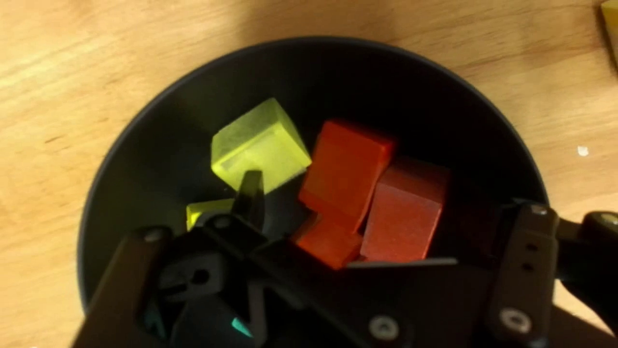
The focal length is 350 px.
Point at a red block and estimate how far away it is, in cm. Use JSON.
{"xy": [413, 184], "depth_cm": 15.1}
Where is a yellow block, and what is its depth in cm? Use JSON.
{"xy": [258, 144], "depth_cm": 15.1}
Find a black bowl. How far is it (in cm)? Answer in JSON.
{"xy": [357, 80], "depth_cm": 14.6}
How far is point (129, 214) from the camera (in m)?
0.153
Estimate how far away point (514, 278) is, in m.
0.079
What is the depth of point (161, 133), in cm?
14.3
